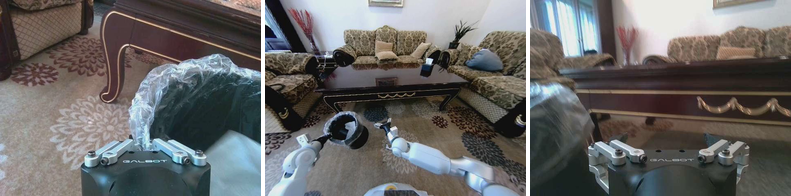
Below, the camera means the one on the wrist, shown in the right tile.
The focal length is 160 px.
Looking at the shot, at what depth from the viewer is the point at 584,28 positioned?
2.867 meters

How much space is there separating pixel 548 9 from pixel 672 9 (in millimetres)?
2436

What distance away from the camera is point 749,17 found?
223.0 cm

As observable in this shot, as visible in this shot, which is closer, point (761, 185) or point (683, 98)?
point (683, 98)

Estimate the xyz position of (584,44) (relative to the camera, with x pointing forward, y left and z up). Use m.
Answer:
(2.918, 1.357, 1.004)

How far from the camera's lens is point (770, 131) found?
3.953 ft

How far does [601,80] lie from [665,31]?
230.4 centimetres

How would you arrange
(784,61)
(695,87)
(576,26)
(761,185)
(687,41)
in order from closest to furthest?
(784,61)
(695,87)
(761,185)
(687,41)
(576,26)

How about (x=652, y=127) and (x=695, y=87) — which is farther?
(x=652, y=127)

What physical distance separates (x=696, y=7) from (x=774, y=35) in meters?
1.187

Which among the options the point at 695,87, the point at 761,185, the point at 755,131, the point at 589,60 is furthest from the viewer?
the point at 589,60

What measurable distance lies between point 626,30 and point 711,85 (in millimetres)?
2718

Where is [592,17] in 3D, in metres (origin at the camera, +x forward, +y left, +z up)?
(2.786, 1.169, 1.436)

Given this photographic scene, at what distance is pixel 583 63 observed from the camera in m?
1.567

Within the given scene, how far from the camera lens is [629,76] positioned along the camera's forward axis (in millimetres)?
625

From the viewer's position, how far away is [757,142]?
1035 mm

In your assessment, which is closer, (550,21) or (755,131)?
(755,131)

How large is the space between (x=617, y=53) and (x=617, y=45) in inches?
6.09

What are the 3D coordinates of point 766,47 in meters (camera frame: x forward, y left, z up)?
(1.968, -1.344, 0.644)

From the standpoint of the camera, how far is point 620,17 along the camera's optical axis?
2978 millimetres

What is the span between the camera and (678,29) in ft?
8.588

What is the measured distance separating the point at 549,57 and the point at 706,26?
7.067ft

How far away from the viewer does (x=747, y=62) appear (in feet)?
1.494
